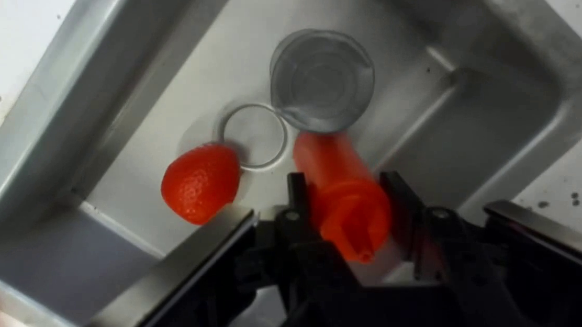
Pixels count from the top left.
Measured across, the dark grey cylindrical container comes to 4.1 cm.
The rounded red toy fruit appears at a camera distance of 20.4 cm.
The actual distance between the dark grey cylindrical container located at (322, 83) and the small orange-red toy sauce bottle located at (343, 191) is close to 4.2 cm.
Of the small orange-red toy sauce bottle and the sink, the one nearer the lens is the small orange-red toy sauce bottle.
